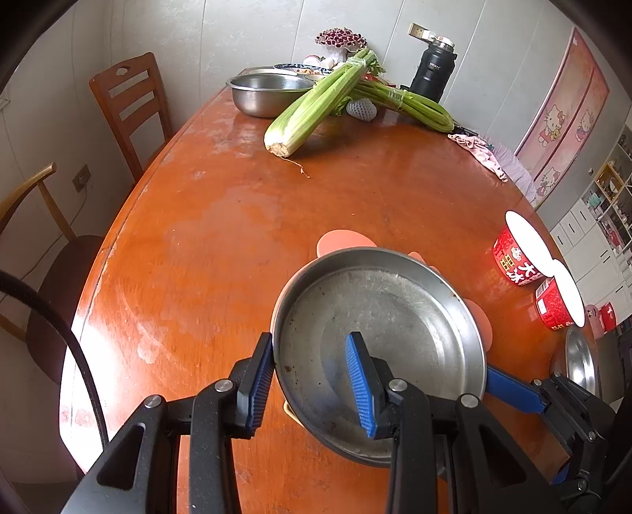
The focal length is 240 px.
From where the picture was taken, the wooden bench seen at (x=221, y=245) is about 0.201 m away.
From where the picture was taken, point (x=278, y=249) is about 0.209 m away.
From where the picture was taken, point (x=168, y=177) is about 0.247 m away.
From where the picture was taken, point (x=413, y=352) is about 0.141 m away.
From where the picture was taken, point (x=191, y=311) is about 0.160 m away.
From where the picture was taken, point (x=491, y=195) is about 0.397 m away.
